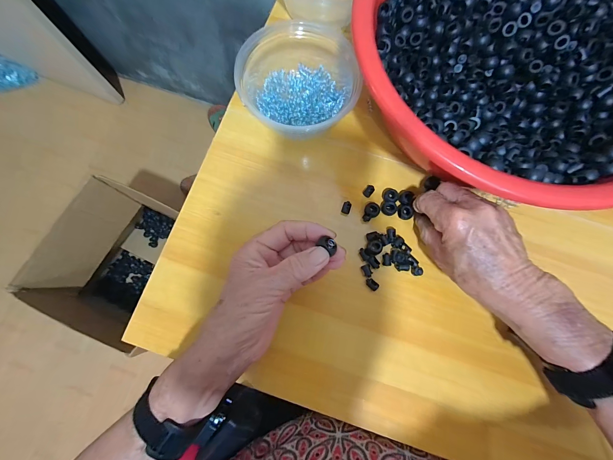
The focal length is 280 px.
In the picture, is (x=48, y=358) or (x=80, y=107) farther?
(x=80, y=107)

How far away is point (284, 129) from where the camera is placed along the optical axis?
0.322 metres

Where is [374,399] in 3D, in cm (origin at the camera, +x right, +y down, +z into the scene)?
(6.9, 17.4, 28.3)

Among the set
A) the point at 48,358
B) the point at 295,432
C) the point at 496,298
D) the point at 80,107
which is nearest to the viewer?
the point at 496,298

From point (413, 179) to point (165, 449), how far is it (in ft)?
1.197

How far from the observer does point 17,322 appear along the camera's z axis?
0.695 m

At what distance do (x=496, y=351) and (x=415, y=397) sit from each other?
103 mm

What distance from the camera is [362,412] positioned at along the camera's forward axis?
0.281m

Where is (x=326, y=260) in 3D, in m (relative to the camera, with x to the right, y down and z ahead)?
(0.017, 0.025, 0.229)

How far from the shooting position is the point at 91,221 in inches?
24.40

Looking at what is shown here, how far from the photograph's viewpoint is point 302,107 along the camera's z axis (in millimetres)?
337

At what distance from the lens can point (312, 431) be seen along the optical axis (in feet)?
0.986

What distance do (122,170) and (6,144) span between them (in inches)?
11.22

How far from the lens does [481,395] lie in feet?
0.933

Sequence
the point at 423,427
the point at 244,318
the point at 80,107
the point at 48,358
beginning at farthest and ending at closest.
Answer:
the point at 80,107
the point at 48,358
the point at 423,427
the point at 244,318

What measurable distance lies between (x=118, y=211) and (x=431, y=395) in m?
0.728

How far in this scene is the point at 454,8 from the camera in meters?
0.318

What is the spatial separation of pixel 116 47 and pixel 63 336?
0.827m

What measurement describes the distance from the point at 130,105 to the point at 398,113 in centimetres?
102.6

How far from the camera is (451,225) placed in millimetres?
245

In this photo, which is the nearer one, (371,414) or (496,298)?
(496,298)

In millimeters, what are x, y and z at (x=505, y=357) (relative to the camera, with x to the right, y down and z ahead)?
(213, 136, 296)

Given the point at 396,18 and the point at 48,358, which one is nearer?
the point at 396,18
